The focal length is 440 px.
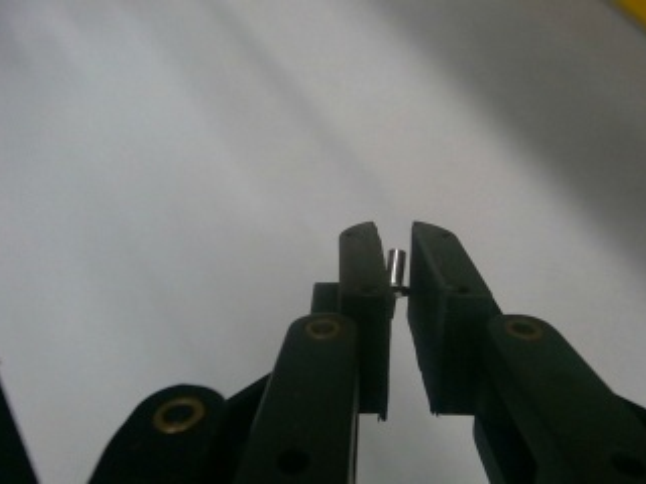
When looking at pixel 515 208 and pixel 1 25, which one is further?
pixel 1 25

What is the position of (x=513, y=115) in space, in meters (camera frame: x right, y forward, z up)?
(0.088, 0.195, 0.058)

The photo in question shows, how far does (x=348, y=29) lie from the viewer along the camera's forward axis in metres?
0.227

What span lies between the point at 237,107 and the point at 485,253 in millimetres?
144

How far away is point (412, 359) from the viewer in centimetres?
17.9

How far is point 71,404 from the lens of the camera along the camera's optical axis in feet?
0.687

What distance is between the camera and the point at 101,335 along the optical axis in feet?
0.704

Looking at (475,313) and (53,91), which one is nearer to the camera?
(475,313)

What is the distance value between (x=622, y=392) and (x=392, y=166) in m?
0.131

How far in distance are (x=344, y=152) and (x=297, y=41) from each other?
0.071 metres

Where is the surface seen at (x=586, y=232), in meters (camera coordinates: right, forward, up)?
(0.110, 0.175, 0.004)

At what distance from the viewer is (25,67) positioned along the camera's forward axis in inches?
10.58

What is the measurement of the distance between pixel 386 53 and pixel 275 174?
0.271ft

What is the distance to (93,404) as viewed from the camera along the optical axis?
20.7 centimetres

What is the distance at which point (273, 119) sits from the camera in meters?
0.224

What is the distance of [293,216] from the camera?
0.208m

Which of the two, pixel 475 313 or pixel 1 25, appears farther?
pixel 1 25

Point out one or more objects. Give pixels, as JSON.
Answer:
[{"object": "small silvery metal pin", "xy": [396, 269]}]
